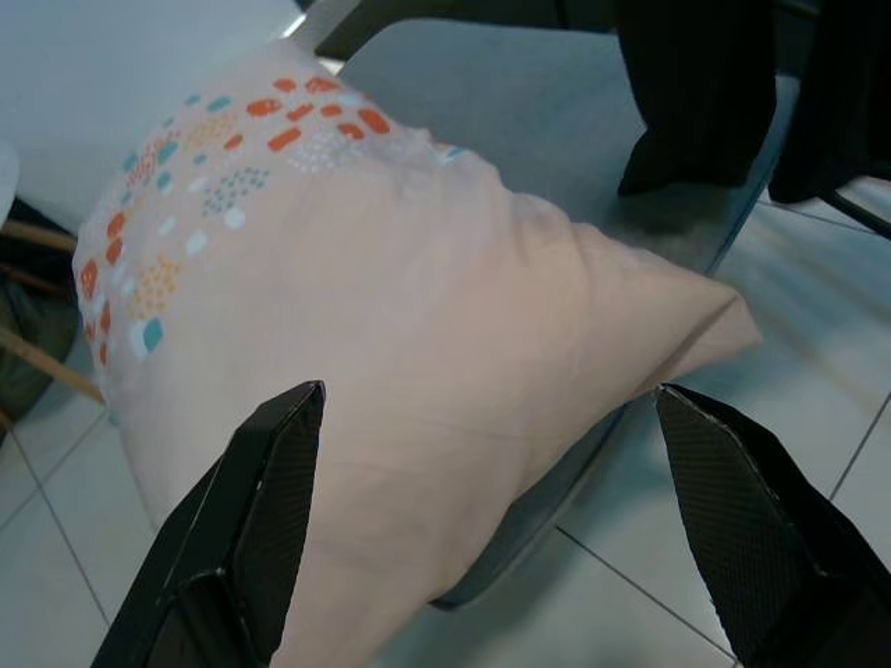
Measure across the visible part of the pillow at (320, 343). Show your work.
Actual span ≈ 32.9 cm
Edge pixels: (142, 491), (506, 189)
Apparent span = √((506 − 142)² + (491 − 189)²) = 473 px
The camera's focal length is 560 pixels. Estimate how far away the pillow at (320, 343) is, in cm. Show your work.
Depth = focal length × actual span ÷ apparent span = 560 × 32.9 ÷ 473 = 39.0 cm
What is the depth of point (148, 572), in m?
0.07
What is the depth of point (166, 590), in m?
0.06
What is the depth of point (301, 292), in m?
0.39
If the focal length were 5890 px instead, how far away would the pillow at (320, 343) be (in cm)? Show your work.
Depth = focal length × actual span ÷ apparent span = 5890 × 32.9 ÷ 473 = 409.7 cm
